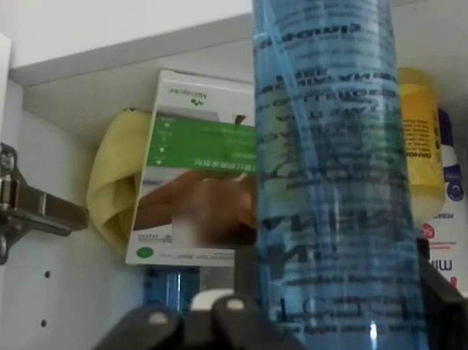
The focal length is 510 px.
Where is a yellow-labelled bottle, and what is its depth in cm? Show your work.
Location: (413, 79)
Edges: (415, 69), (430, 218)
Size in pixels = √((430 - 415)² + (218 - 69)²) = 150 px
True size ≈ 8.3 cm
Depth = focal length · true size / size in pixels = 510 · 8.3 / 150 = 28.2 cm
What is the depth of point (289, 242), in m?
0.137
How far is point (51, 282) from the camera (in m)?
0.336
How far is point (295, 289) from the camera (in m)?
0.133
